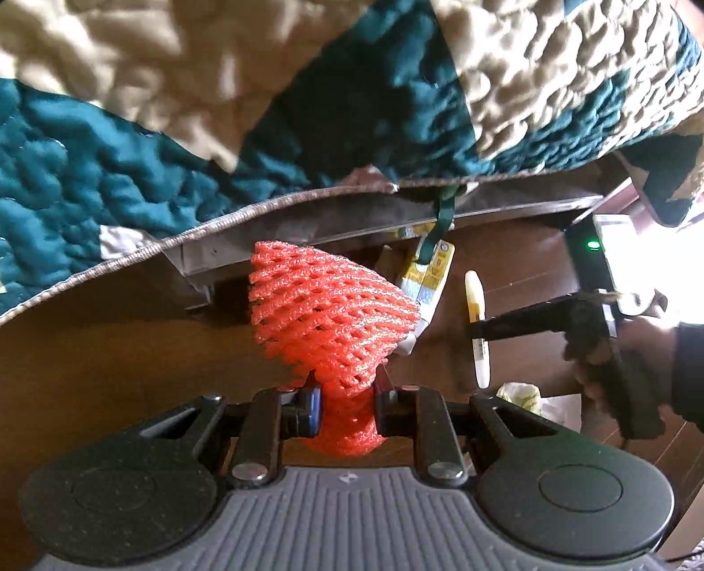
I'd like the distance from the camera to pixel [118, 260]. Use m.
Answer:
Looks like 0.129 m.
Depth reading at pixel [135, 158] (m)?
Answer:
Approximately 0.088 m.
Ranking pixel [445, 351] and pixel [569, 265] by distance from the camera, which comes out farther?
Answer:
It's pixel [569, 265].
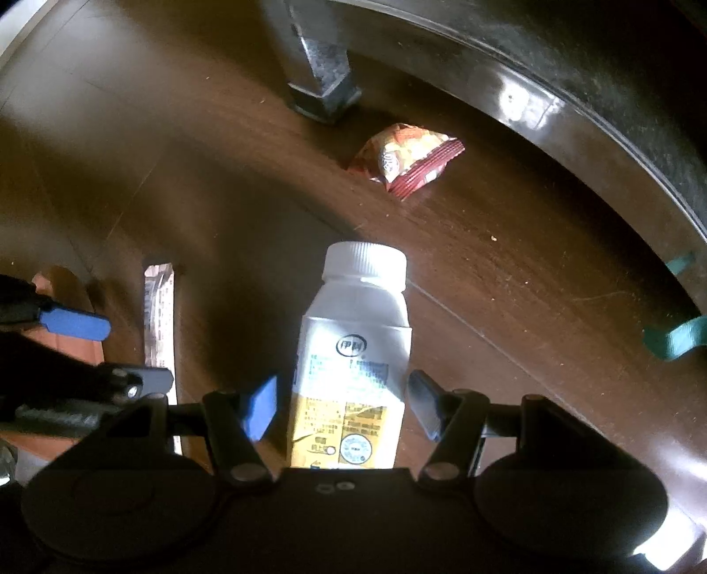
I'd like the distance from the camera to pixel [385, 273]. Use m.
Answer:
Looks like 0.125 m.
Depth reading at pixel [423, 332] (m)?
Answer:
Approximately 0.181 m.
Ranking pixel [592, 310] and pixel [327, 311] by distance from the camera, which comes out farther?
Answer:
It's pixel [592, 310].
